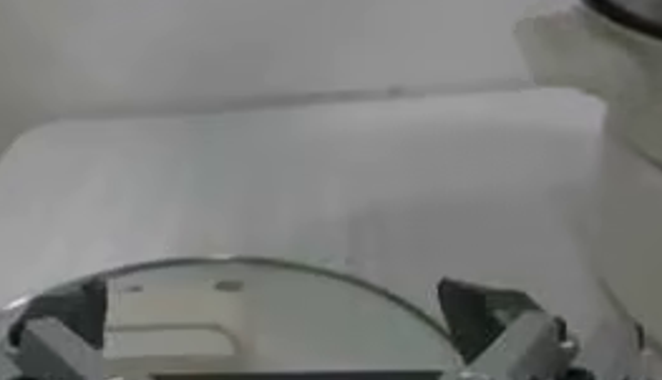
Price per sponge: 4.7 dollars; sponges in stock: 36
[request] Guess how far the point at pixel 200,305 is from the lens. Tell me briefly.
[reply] About 318 mm from the camera.
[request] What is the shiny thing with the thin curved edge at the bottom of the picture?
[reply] It looks like a round, reflective disc or lid, possibly made of glass or a mirror.
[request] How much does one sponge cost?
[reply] 4.7 dollars
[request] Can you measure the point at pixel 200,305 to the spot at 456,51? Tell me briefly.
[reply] Approximately 437 mm.
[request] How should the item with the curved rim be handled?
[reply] Gently, keeping it steady, as it may be breakable.
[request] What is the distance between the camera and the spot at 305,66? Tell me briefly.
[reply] Depth: 699 mm.
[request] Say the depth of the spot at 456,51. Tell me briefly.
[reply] About 695 mm from the camera.
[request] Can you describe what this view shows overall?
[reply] Two dark grey gripper fingers reach in from the bottom of a blurry, mostly white and grey view. Between them is a curved, shiny rim, with a pale flat surface behind it. A bulky off-white object stands along the right side.
